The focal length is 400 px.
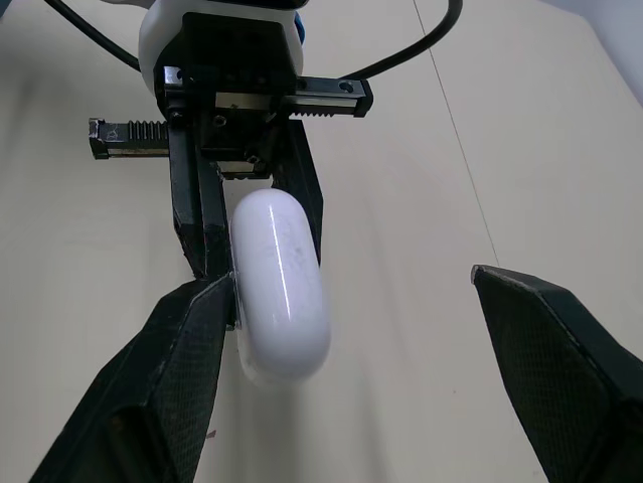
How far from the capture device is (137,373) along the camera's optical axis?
0.199 ft

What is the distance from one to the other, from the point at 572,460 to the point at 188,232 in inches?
4.13

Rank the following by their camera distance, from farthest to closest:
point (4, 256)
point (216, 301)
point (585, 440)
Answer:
point (4, 256)
point (216, 301)
point (585, 440)

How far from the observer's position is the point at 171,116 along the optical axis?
0.13 metres

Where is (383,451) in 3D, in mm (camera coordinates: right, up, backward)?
(36, -120, -223)

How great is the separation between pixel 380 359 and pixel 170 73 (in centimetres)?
19.8

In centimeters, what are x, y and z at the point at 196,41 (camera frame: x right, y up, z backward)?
(-4.0, 6.4, -12.5)

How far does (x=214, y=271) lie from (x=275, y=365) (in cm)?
3.3

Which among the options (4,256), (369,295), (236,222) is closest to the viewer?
(236,222)

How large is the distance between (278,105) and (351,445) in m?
0.18

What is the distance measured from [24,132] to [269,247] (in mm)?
232

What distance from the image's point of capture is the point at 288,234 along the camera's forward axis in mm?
101

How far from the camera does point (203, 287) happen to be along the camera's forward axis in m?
0.08

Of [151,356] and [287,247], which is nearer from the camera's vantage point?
[151,356]

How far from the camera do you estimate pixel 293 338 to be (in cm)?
8.8

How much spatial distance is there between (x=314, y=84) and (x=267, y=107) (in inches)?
0.85

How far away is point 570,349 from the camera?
6.4 centimetres

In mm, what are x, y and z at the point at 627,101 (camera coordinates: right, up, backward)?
(458, 210, -580)

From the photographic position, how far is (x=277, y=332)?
88 mm

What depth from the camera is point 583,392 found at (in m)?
0.06

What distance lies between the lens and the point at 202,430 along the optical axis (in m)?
0.07

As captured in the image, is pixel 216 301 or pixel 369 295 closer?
pixel 216 301
